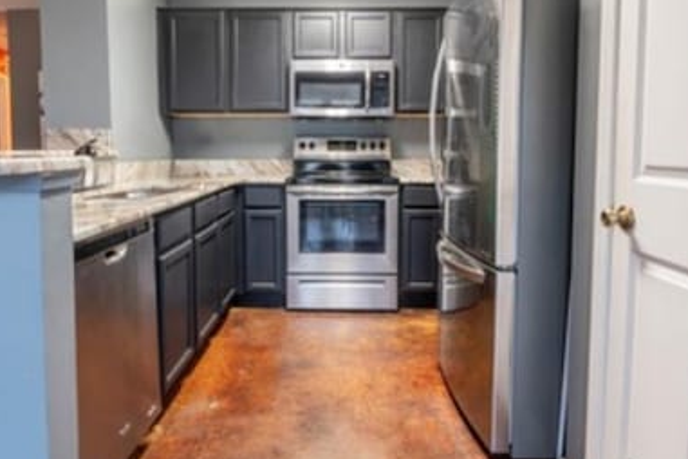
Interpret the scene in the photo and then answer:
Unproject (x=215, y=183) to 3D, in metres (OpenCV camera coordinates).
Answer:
(-0.81, -0.30, 3.18)

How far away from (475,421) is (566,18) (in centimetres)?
149

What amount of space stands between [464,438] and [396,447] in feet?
0.91

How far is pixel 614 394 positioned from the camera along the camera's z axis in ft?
4.83

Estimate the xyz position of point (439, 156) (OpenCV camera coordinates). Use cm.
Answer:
(52, -41, 273)

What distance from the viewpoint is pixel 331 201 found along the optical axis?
3.38m

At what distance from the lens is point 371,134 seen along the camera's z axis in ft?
12.8

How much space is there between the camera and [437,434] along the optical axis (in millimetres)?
2082

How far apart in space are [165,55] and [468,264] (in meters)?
2.67

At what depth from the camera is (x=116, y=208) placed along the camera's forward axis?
6.07ft

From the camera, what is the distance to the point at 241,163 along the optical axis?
3.96 m

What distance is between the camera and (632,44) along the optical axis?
1292mm

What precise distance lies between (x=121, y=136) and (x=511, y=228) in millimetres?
2279

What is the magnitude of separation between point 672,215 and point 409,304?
2.44 m

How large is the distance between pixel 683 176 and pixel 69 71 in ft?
9.39

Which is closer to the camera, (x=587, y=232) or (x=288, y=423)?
(x=587, y=232)

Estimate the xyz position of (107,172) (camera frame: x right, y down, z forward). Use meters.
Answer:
(-1.33, -0.33, 2.83)

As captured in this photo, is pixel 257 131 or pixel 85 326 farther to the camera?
pixel 257 131

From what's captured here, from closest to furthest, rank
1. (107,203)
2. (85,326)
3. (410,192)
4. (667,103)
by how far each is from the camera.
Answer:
(667,103) < (85,326) < (107,203) < (410,192)

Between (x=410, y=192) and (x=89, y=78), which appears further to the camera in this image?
(x=410, y=192)

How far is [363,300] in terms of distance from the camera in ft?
11.5

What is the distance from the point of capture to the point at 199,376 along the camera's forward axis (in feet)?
8.40

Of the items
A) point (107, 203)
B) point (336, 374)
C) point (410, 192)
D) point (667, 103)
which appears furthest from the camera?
point (410, 192)
